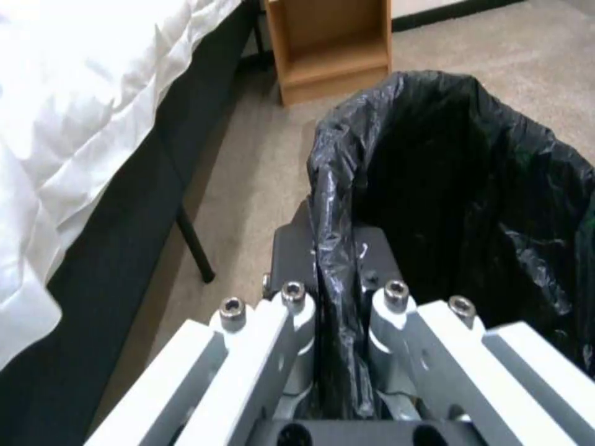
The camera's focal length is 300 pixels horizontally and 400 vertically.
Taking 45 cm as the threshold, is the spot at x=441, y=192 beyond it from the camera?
No
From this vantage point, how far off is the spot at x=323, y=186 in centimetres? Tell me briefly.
It's roughly 11.6 cm from the lens.
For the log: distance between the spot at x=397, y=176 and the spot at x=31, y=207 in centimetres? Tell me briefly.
Somewhere around 27.4 cm.
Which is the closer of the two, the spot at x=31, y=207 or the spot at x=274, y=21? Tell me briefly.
The spot at x=31, y=207, by the look of it.
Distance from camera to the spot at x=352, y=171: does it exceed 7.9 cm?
Yes
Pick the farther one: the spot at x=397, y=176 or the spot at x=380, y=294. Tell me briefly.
That would be the spot at x=397, y=176.
